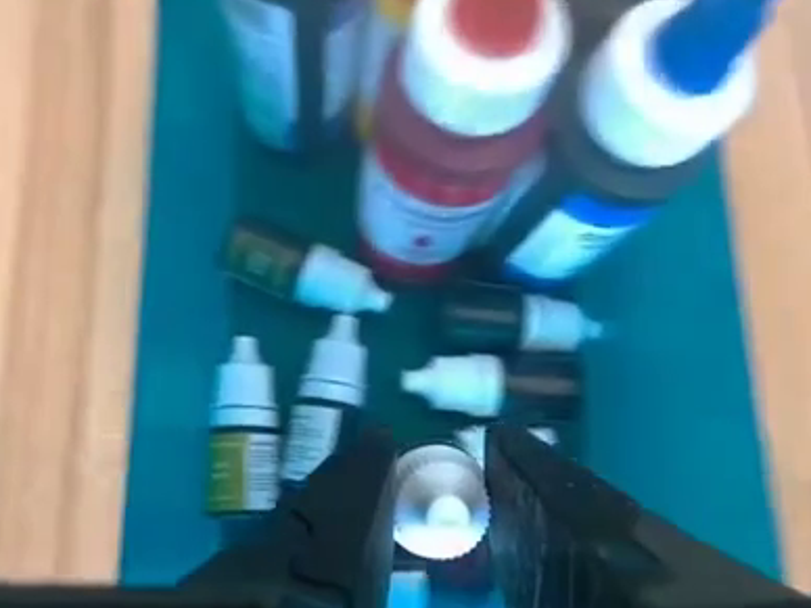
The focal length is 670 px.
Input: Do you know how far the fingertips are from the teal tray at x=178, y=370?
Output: About 4.1 inches
